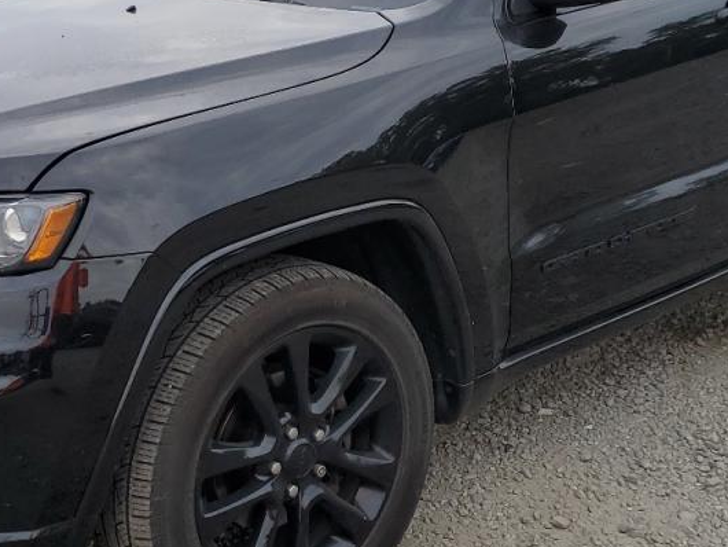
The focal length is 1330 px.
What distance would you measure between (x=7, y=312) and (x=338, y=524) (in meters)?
0.98

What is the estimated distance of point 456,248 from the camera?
3011mm

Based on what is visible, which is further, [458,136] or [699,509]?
[699,509]

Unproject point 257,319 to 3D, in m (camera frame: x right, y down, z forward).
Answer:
(-0.21, 0.09, 2.64)

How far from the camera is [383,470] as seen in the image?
2.98m

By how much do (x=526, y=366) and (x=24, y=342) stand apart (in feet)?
4.70

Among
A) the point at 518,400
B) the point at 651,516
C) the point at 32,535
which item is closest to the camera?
the point at 32,535

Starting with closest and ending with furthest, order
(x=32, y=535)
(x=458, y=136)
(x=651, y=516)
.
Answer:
(x=32, y=535), (x=458, y=136), (x=651, y=516)

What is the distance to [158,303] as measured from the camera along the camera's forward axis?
247 cm

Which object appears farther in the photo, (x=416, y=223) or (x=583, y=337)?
(x=583, y=337)

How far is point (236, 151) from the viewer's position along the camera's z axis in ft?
8.44

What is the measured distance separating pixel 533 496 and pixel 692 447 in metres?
0.57

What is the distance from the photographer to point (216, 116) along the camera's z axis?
2.58 meters

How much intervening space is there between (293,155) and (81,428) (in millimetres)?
675

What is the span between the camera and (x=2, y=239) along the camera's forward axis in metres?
2.37

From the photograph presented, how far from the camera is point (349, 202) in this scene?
275 centimetres

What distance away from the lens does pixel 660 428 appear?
3996mm

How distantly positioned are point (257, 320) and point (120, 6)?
1.06 m

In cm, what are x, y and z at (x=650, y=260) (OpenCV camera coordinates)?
(77, -4, 359)

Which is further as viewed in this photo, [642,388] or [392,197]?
[642,388]

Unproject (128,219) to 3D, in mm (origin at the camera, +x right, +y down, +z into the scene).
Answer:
(-432, -100, 2421)

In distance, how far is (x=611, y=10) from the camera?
3.34 meters

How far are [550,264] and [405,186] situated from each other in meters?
0.58
